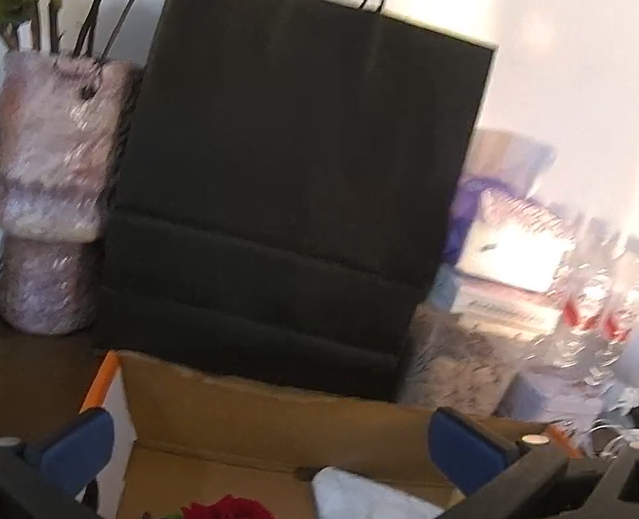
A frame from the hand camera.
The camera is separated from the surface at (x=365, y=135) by 0.359 metres.
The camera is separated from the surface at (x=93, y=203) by 0.363 metres.
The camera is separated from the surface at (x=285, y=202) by 0.371 metres.
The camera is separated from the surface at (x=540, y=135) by 0.483 metres.
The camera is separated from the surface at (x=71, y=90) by 0.317 metres.
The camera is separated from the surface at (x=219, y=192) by 0.365 metres.
